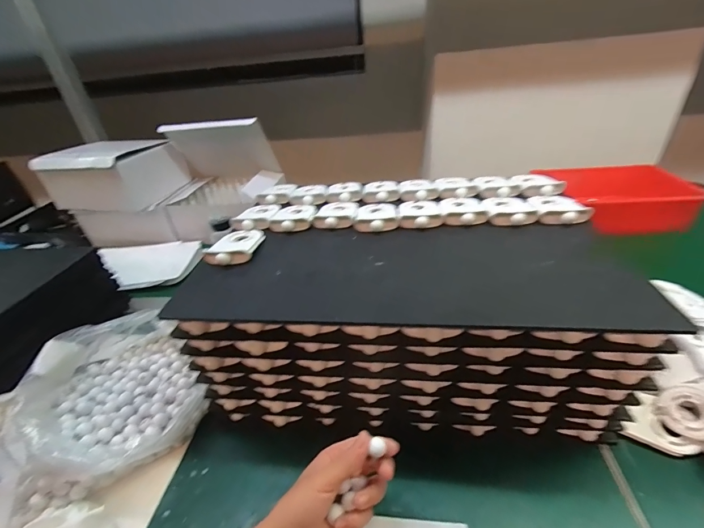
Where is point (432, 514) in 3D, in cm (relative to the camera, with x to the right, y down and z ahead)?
(8.2, 25.5, 34.6)

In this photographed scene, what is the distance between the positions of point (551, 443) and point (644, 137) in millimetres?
1233

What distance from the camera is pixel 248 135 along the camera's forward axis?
0.800 m

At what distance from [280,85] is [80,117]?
36.47 inches

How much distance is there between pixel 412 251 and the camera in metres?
0.414

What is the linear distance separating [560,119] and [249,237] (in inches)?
49.68

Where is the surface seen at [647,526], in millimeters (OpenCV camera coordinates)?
(278, 246, 319)

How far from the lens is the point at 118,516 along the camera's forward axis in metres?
0.347

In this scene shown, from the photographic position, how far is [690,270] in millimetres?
1022

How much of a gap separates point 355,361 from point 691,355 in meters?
0.395

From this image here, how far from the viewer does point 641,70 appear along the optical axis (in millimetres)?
1068

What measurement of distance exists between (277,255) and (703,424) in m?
0.511

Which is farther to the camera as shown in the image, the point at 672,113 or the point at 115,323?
the point at 672,113

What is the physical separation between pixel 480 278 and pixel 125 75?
1.139m

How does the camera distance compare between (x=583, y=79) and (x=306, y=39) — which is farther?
(x=306, y=39)

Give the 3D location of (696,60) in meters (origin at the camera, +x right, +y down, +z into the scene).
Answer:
(1.004, -0.591, 0.987)

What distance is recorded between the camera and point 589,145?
121.7 centimetres

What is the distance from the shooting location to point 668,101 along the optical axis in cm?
106.7

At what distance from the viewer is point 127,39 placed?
98.2 cm

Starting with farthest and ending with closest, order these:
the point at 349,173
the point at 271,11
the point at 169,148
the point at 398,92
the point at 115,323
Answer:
the point at 349,173
the point at 398,92
the point at 271,11
the point at 169,148
the point at 115,323

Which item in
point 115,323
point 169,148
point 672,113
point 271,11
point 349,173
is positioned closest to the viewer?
point 115,323

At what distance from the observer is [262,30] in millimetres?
1452

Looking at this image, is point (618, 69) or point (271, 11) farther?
point (271, 11)
